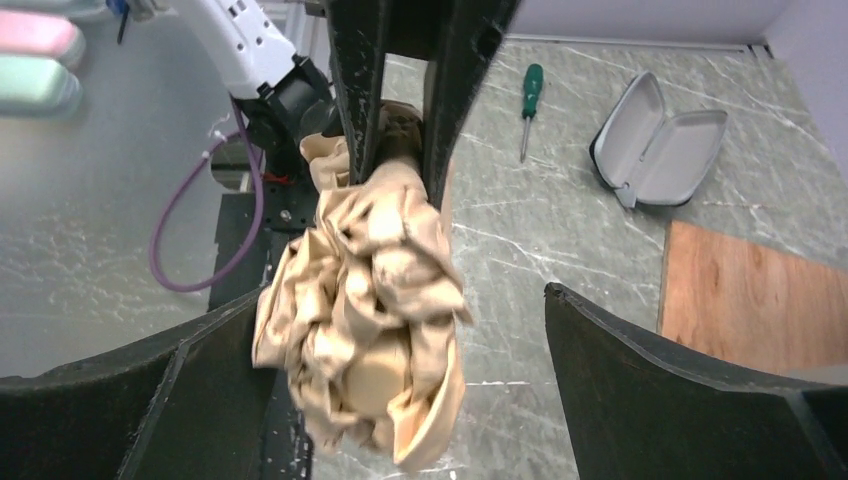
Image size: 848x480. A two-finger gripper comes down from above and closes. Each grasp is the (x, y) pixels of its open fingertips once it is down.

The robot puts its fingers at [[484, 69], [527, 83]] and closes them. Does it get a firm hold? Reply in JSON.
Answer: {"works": false, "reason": "finger_hits_object"}

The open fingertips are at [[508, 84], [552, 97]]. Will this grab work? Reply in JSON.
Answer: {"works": true}

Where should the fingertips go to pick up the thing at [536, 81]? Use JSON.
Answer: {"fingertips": [[514, 90], [544, 97]]}

